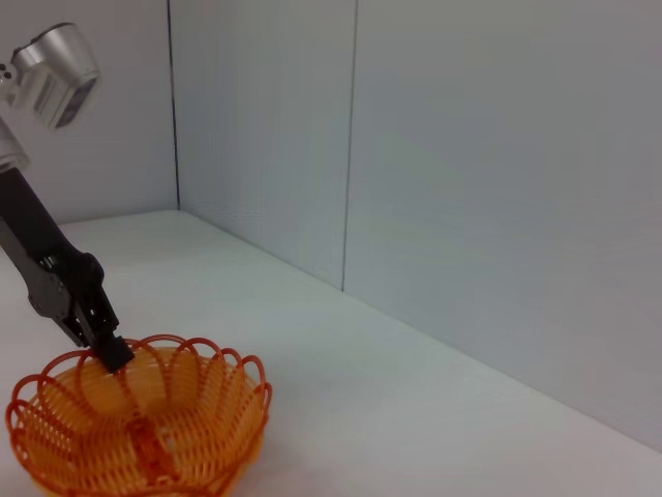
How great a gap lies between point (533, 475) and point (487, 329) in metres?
0.140

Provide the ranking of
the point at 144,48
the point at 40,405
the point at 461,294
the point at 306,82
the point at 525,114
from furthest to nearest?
the point at 144,48 > the point at 306,82 > the point at 461,294 > the point at 525,114 > the point at 40,405

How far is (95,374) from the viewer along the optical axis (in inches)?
15.27

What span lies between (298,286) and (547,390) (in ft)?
0.939

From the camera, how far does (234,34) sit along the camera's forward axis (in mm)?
720

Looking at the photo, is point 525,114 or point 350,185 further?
point 350,185

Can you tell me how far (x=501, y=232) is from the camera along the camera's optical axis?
1.575ft

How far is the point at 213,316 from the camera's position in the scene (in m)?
0.593

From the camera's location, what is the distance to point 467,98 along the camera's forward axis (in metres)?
0.480

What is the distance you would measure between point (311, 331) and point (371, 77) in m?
0.234

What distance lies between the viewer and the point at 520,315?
0.483m

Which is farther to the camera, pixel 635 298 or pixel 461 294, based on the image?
pixel 461 294

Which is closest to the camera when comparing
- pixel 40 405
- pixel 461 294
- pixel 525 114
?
pixel 40 405

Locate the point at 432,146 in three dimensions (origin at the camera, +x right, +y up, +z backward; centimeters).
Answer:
(7.8, 8.5, -51.6)

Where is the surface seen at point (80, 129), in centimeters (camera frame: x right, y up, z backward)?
(-33.1, 15.4, -81.2)

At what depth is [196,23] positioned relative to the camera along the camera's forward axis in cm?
78.4

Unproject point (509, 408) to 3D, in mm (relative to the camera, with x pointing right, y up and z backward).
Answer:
(126, -117, -464)

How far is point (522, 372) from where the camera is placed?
1.621 feet

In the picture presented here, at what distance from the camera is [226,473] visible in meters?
0.344

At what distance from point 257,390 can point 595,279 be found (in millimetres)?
238

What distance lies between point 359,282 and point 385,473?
26.3 cm

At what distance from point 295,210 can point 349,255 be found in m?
0.097
